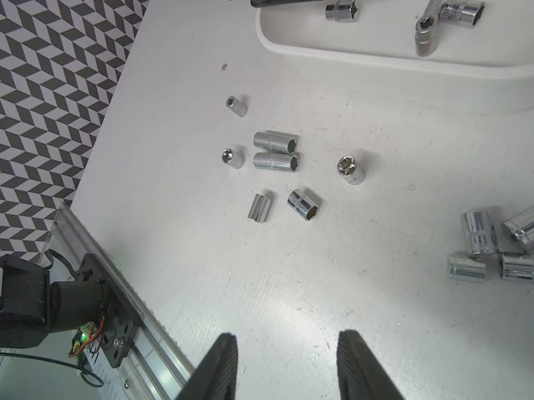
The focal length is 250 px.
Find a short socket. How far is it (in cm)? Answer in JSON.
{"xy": [350, 171], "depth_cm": 20.1}
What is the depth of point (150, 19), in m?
0.494
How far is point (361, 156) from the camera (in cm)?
21.3
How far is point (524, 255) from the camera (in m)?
0.145
